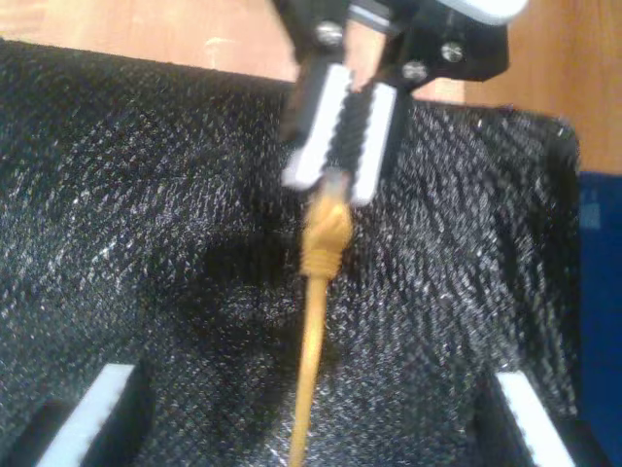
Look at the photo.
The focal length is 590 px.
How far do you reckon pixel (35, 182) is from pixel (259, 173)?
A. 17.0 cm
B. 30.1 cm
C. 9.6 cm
A

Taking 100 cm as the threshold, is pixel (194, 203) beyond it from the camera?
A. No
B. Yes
A

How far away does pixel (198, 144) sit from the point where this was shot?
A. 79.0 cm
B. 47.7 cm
B

